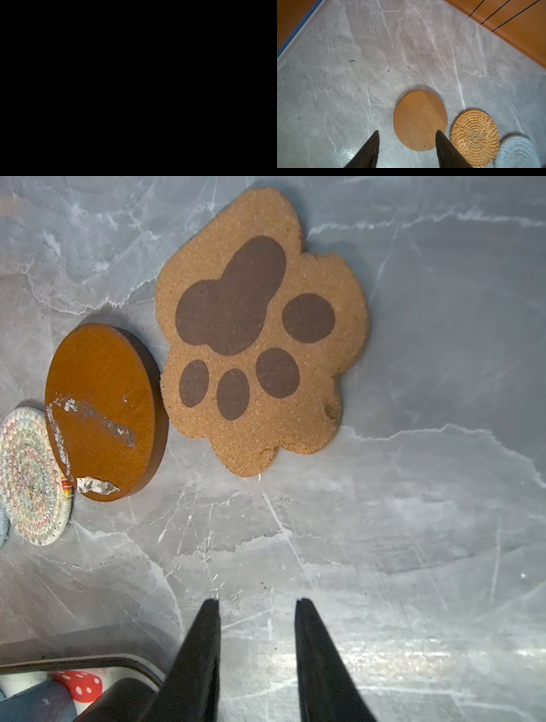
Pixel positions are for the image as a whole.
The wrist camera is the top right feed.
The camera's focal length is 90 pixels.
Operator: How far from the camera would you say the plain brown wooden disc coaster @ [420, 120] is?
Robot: 187 mm
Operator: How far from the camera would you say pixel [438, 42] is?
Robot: 218 mm
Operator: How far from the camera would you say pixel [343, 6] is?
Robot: 208 mm
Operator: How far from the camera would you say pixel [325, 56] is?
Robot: 195 mm
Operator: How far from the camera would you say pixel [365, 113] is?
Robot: 191 mm
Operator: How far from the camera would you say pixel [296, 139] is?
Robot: 176 mm
